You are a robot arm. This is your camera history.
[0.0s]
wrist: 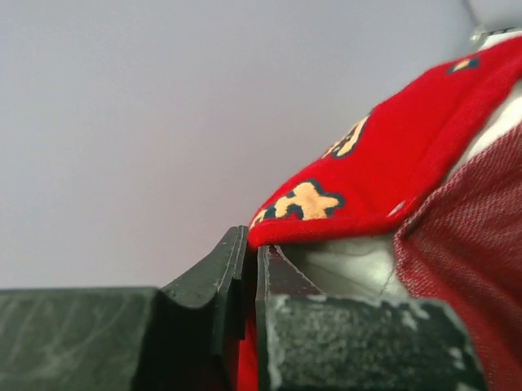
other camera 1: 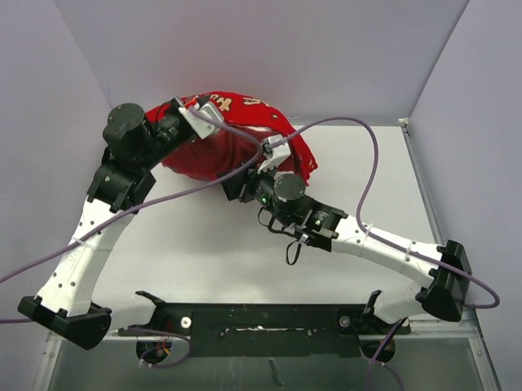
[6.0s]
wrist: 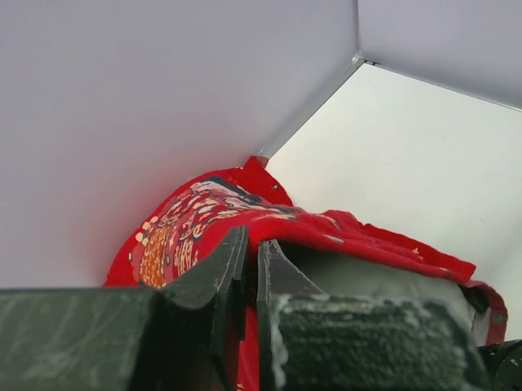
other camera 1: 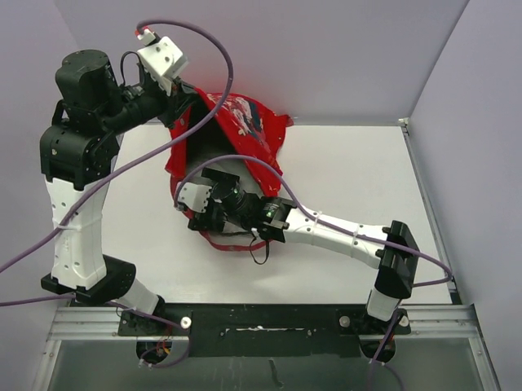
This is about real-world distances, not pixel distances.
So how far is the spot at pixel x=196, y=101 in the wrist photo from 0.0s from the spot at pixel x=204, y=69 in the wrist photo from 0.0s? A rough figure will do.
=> Around 0.05 m
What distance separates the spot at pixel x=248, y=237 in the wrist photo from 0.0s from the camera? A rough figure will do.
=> Around 0.13 m
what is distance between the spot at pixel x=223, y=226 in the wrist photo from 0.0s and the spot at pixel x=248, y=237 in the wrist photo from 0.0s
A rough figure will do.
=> Around 0.49 m
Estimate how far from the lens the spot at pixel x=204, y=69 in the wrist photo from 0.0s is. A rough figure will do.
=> Around 0.53 m
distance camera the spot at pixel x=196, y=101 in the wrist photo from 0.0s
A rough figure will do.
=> Around 0.53 m
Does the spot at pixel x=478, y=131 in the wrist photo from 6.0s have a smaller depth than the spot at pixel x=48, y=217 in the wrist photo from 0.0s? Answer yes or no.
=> No
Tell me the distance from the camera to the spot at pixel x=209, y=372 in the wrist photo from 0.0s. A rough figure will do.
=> Around 0.06 m
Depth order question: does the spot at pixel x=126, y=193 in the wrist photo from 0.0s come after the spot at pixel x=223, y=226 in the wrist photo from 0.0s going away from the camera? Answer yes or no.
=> No
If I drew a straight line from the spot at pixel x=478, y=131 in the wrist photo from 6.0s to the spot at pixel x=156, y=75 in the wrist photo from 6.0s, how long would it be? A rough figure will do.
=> Around 0.71 m
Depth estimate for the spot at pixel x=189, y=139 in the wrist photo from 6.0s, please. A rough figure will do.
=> Around 0.69 m
